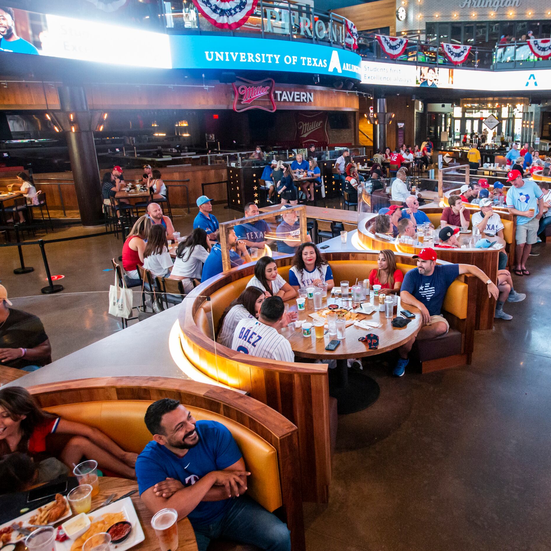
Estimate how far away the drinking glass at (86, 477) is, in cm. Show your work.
Edge pixels: (92, 459), (92, 495)
Physical size parallel to the image plane ≈ 17.5 cm
Size in the image = 495 − 459 = 36 px
Focal length ≈ 470 px
Depth = focal length × physical size ÷ size in the image = 470 × 17.5 ÷ 36 = 228.5 cm
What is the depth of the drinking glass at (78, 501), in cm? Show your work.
Edge pixels: (79, 485), (79, 513)
Physical size parallel to the image plane ≈ 13.1 cm
Size in the image = 513 − 485 = 28 px
Depth = focal length × physical size ÷ size in the image = 470 × 13.1 ÷ 28 = 219.9 cm
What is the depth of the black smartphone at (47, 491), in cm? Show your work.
Edge pixels: (27, 496), (67, 484)
Physical size parallel to the image plane ≈ 19.9 cm
Size in the image = √((67 − 27)² + (496 − 484)²) = 42 px
Depth = focal length × physical size ÷ size in the image = 470 × 19.9 ÷ 42 = 222.7 cm
